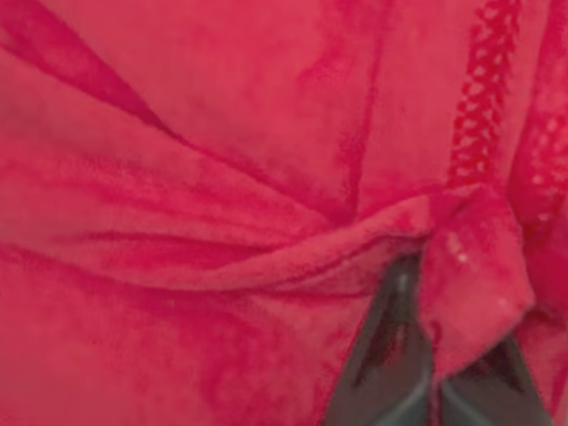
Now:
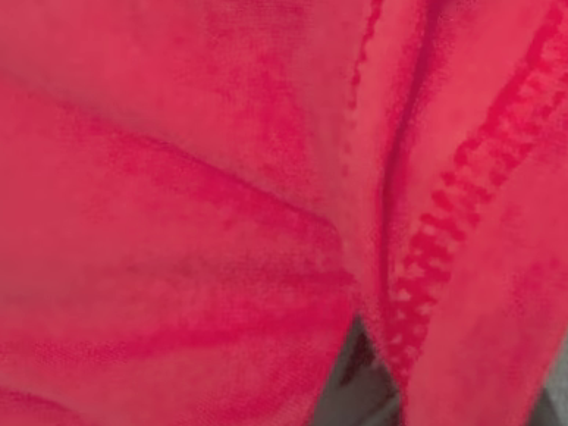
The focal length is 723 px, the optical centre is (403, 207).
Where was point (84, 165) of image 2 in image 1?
out of view
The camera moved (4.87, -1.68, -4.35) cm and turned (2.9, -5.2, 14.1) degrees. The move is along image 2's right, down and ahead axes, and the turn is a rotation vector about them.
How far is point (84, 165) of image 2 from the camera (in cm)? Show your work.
Same point in image 1: out of view, so can't triangulate
Depth ≈ 15.3 cm
